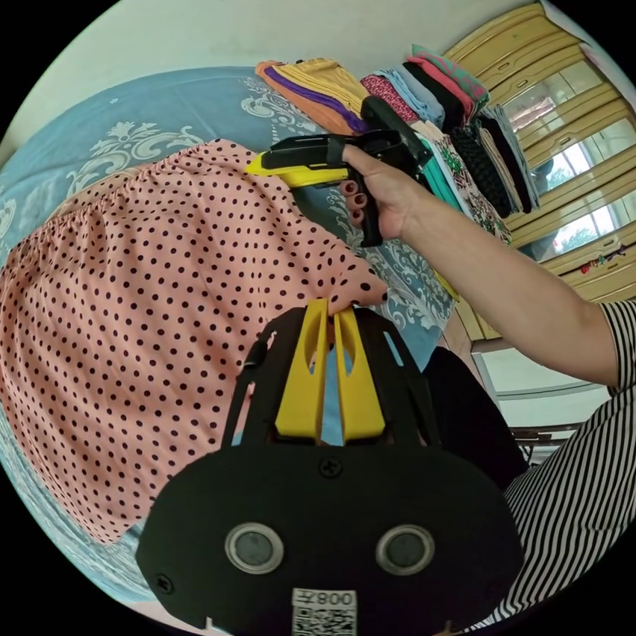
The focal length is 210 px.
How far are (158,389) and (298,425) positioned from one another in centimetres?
13.7

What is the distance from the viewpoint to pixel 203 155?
18.8 centimetres

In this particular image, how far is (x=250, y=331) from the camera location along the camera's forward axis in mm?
184

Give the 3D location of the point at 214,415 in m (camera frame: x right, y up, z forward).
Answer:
(-0.083, -0.078, 0.147)

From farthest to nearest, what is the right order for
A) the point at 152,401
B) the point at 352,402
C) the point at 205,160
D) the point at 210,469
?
the point at 205,160, the point at 152,401, the point at 352,402, the point at 210,469

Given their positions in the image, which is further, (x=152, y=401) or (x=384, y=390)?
(x=152, y=401)

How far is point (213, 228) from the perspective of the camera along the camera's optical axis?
0.187 m

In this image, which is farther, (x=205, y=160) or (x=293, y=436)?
(x=205, y=160)

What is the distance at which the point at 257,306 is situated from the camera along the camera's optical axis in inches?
7.51

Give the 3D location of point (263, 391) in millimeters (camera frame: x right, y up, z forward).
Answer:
(-20, -27, 74)

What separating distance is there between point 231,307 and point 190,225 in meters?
0.092

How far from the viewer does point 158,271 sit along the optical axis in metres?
0.149

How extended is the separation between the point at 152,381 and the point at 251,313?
0.104 meters

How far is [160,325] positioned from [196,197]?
13.7 centimetres

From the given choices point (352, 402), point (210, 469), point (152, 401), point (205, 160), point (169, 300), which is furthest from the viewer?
point (205, 160)

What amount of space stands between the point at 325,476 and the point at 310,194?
0.331m

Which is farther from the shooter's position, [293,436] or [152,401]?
[152,401]

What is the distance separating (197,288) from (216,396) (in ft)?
0.304

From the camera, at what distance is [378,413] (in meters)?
0.066

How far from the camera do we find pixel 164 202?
0.532 feet

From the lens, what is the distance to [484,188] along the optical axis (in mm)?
552

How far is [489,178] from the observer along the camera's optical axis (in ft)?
1.710

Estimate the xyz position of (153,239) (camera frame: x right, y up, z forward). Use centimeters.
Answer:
(-15.0, 6.8, 14.7)
